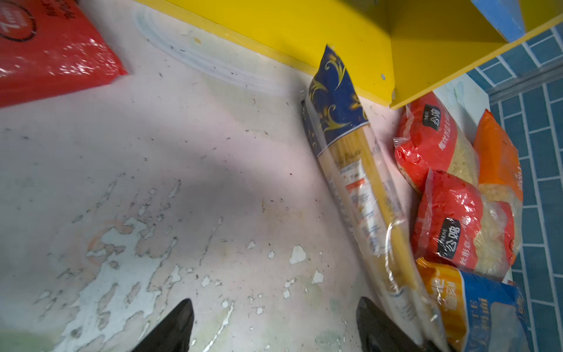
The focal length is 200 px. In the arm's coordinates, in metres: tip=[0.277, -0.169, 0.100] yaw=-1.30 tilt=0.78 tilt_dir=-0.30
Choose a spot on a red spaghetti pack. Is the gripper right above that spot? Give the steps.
Red spaghetti pack: at (57, 59)
Where the gripper would land: (222, 271)
Offset right in the image: about -0.114 m
Offset up in the image: about 0.135 m
Image right, in the arm's axes = (cos(yaw), sin(yaw)) = (cos(-1.30), sin(-1.30)) = (0.267, -0.964)
Image up, in the arm's axes = (-sin(yaw), cos(yaw)) = (0.964, 0.267)
Move = offset right * image right + offset up * image up = -0.114 * (0.267, -0.964) + 0.135 * (0.964, 0.267) = (0.100, 0.146) m
Goal = tip + move = (0.277, -0.169) + (0.100, 0.146) = (0.377, -0.023) m
Length of the move = sqrt(0.100^2 + 0.146^2) = 0.177 m
Lined up (within 0.02 m)? 0.177 >= 0.02, so no
